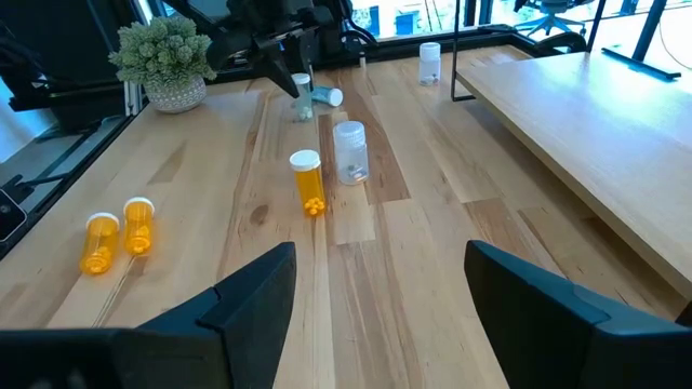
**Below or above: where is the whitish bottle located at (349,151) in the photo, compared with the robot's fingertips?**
above

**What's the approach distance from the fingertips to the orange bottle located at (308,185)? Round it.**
21 centimeters

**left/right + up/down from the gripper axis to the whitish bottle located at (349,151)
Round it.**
1 centimeter left; 3 centimeters down

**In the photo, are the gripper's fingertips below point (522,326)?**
no

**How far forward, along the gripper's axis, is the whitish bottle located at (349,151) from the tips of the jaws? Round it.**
25 centimeters

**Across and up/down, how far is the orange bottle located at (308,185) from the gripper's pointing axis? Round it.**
5 centimeters left; 5 centimeters down

